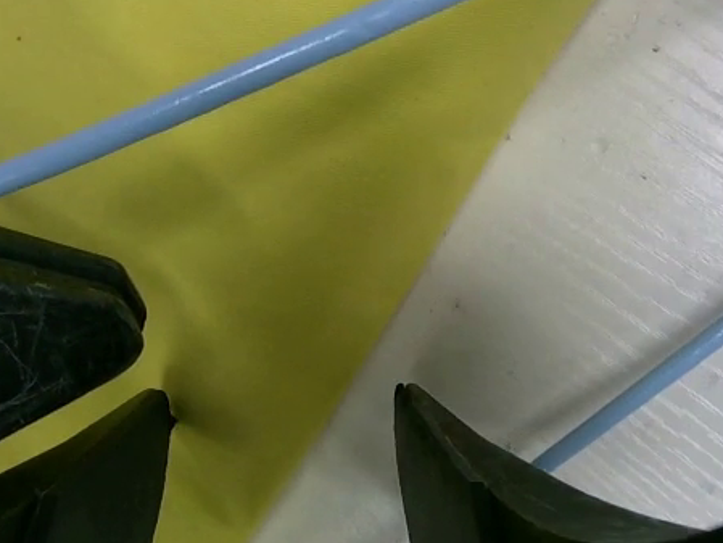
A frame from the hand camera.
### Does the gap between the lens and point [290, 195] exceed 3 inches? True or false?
True

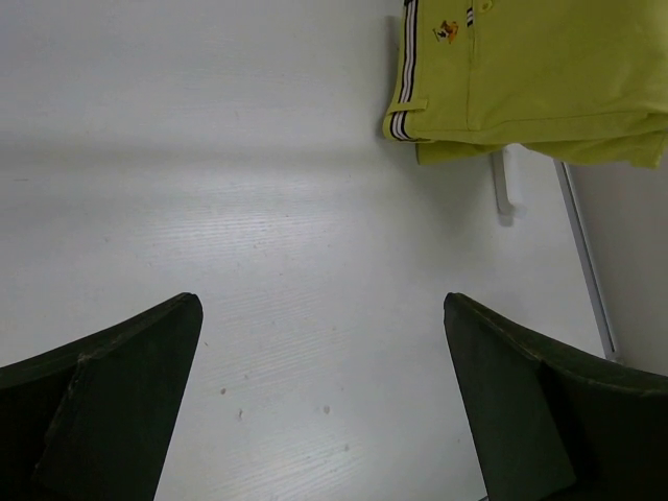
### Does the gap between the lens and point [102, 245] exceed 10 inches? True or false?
True

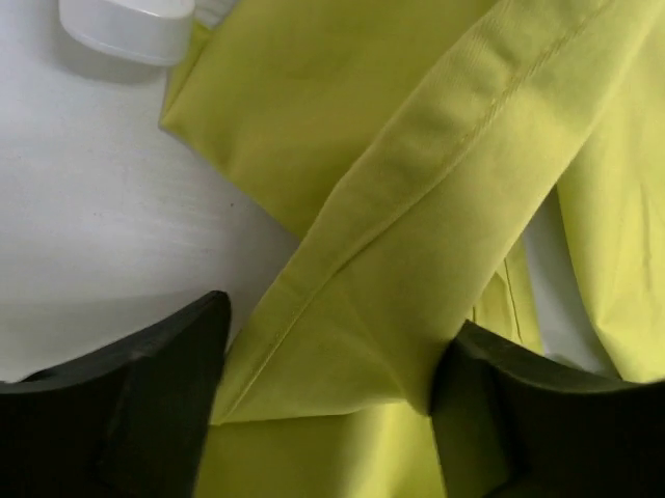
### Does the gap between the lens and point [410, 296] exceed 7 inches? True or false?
False

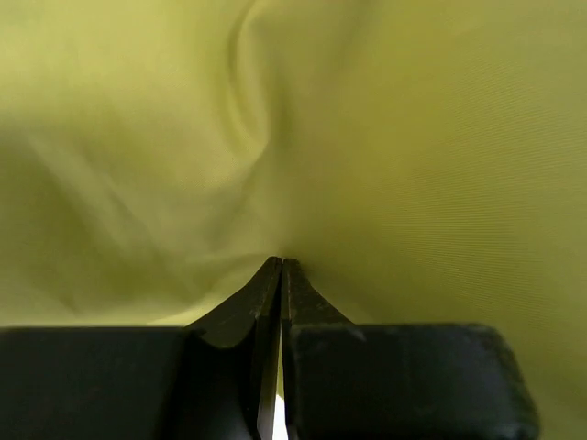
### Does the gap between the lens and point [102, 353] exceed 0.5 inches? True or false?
True

